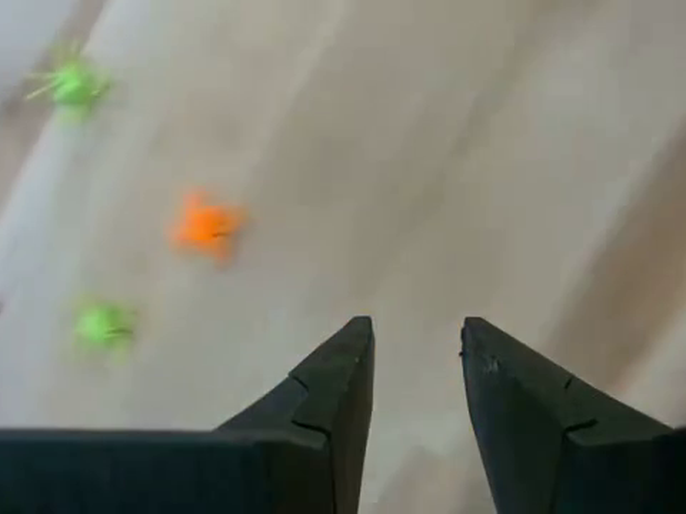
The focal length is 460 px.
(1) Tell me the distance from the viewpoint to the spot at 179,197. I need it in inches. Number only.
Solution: 7.9
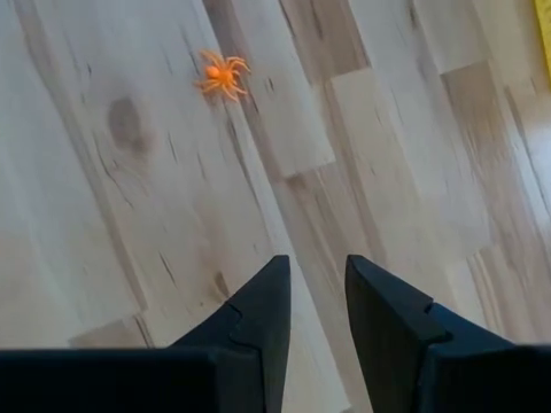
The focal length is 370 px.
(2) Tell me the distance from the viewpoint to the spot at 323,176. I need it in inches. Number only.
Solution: 8.9
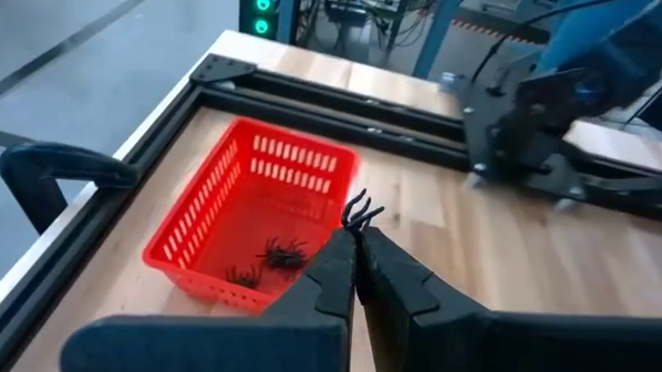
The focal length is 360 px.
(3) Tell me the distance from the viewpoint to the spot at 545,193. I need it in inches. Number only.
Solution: 15.3
